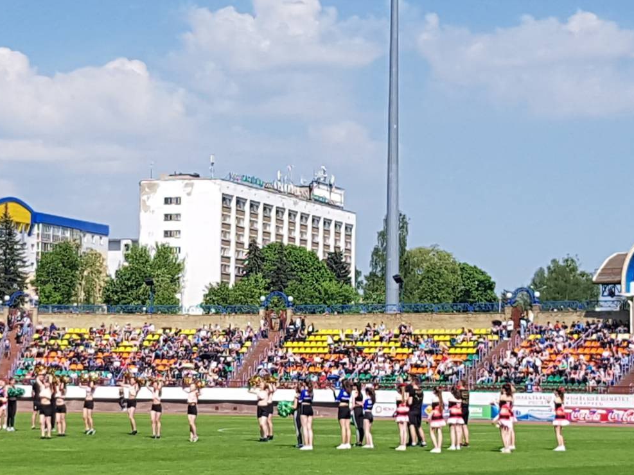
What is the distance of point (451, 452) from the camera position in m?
35.5

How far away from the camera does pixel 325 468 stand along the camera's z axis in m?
29.8

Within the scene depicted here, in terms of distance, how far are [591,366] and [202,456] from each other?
33.2 m

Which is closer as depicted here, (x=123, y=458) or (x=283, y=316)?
(x=123, y=458)

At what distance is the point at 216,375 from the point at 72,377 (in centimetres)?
796

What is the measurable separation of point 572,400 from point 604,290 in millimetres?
19264

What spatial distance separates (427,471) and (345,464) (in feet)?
8.65

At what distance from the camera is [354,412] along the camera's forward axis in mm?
37321

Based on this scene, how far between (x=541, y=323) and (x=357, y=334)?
10.2 meters

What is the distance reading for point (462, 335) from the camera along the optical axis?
7167 cm

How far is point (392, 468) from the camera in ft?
98.4

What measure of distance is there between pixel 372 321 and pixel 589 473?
49.2 metres

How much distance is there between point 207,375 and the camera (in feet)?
233

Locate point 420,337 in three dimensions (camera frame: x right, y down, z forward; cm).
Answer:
(564, 548, 7292)

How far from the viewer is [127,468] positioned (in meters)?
29.2

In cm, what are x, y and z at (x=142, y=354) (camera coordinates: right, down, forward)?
(-992, 665, 7549)

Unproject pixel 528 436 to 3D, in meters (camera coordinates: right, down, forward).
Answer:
(7.00, 6.61, 44.34)

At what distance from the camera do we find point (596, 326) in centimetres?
6936

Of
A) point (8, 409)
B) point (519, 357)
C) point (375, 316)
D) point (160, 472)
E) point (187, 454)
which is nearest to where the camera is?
point (160, 472)

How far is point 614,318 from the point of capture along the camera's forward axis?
7178 cm

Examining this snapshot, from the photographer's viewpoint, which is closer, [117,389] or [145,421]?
[145,421]

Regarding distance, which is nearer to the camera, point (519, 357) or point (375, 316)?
point (519, 357)

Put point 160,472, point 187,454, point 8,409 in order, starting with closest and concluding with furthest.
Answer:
point 160,472 → point 187,454 → point 8,409
